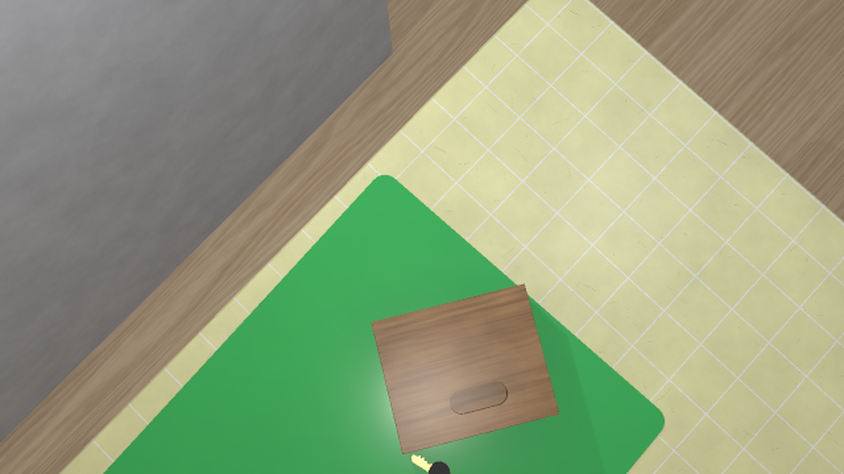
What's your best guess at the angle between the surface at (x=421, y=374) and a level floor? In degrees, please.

0

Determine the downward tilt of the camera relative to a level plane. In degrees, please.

82

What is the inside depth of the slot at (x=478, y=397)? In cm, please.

1

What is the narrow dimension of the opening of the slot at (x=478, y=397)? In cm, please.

2

